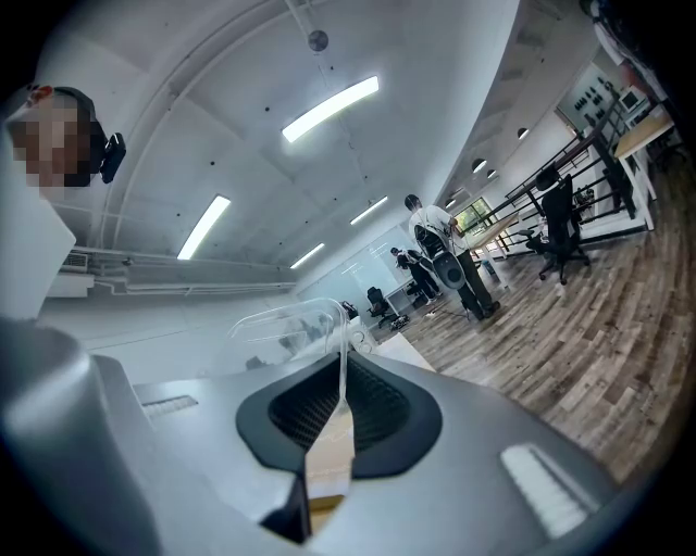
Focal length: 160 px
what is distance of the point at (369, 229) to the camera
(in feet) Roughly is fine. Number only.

18

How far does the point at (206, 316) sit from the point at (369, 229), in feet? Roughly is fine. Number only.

17

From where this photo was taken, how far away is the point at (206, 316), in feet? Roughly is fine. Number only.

9

